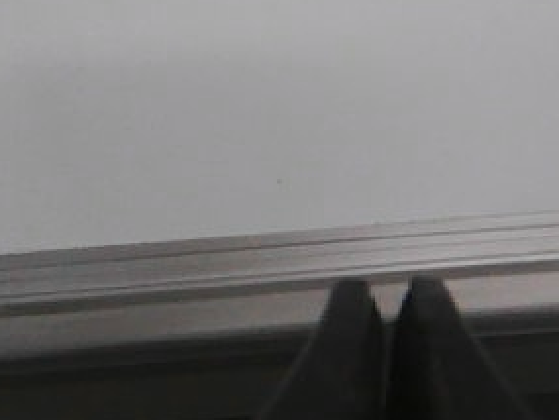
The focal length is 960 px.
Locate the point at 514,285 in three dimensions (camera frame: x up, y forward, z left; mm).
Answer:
(-14, 180, -44)

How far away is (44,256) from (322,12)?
0.07m

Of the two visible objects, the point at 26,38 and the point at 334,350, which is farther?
the point at 26,38

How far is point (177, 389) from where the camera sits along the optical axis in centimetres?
19.5

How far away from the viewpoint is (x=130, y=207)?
0.644 feet

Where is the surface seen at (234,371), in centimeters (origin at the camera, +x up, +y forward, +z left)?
(-3.0, 19.1, 0.8)

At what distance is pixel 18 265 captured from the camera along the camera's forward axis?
0.650 feet

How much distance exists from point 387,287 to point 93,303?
0.186 feet

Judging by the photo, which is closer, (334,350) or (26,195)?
(334,350)

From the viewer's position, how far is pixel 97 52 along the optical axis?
19.8 centimetres

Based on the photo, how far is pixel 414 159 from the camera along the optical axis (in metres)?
0.19

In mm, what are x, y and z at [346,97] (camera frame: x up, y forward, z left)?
(22, 190, -13)

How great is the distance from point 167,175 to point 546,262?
0.07 metres

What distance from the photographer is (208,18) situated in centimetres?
19.5

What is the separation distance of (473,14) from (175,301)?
8.0 centimetres

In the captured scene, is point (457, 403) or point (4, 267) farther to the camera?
point (4, 267)

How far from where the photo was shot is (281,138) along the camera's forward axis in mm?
192

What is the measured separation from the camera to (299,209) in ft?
0.63

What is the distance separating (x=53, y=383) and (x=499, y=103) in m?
0.10

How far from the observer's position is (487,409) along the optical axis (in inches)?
3.38

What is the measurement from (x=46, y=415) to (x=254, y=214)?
0.06m
